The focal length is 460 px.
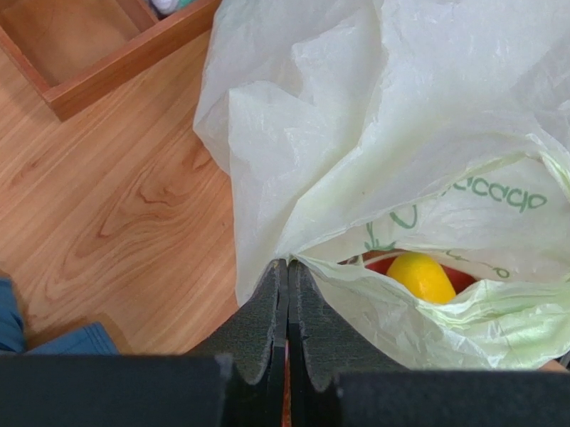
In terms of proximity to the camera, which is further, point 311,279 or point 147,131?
point 147,131

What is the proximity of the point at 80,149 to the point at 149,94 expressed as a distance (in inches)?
2.59

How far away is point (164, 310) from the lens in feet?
1.128

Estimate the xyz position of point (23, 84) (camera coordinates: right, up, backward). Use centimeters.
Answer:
(-18.8, 9.2, -33.2)

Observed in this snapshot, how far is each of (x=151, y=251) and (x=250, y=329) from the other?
0.272 metres

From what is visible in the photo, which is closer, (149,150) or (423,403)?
(423,403)

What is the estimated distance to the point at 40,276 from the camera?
32.4 centimetres

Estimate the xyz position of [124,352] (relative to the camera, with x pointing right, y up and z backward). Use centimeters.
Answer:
(-11.6, -10.1, -33.4)

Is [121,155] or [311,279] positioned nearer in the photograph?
[311,279]

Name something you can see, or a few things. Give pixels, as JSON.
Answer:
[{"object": "yellow fruit", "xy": [420, 276]}]

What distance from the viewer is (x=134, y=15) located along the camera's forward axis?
13.41 inches

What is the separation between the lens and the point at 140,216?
13.61 inches

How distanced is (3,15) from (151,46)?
10.9cm

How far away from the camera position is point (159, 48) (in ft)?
1.107

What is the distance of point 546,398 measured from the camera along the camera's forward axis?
0.105ft

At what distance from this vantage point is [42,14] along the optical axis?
33.6cm

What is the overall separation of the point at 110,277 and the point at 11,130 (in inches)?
4.94

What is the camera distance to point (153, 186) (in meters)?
0.350
